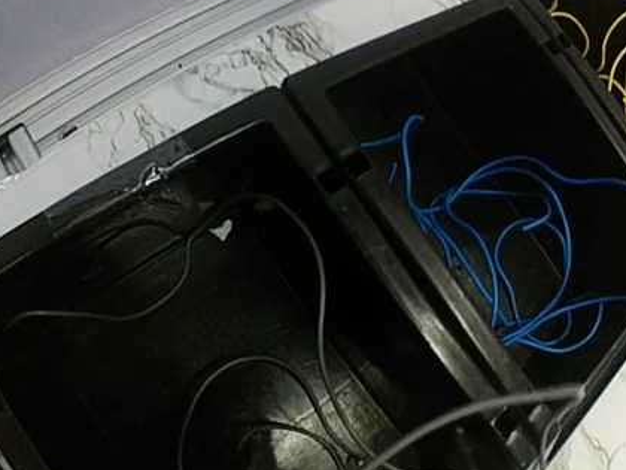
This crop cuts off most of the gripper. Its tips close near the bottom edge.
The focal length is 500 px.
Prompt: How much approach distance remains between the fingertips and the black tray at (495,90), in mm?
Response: 165 millimetres

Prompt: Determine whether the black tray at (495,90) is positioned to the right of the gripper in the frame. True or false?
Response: true

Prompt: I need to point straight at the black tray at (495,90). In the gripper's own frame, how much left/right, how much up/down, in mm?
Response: right: 63 millimetres, then up: 40 millimetres

